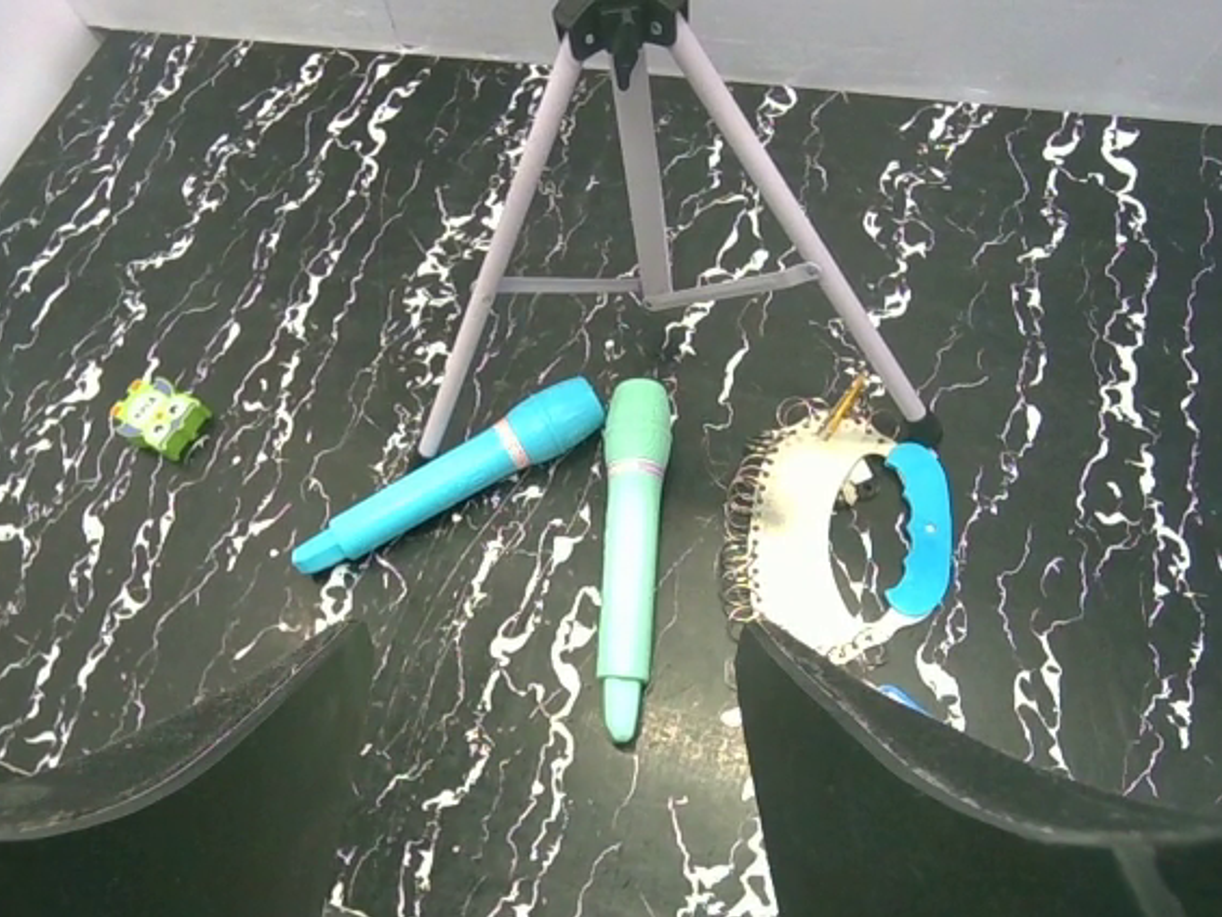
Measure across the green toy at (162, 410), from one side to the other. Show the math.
Actual span ≈ 4.9 cm
Edges: (142, 444), (175, 390)
Span in the image = sqrt((175 - 142)^2 + (444 - 390)^2) = 63 px
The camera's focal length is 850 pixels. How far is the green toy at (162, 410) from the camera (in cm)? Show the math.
Distance = focal length * actual span / span in the image = 850 * 4.9 / 63 = 66.1 cm
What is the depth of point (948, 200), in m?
0.633
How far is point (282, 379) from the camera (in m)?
0.672
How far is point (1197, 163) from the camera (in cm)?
61.0
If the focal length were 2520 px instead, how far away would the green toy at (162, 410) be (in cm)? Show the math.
Distance = focal length * actual span / span in the image = 2520 * 4.9 / 63 = 196.0 cm
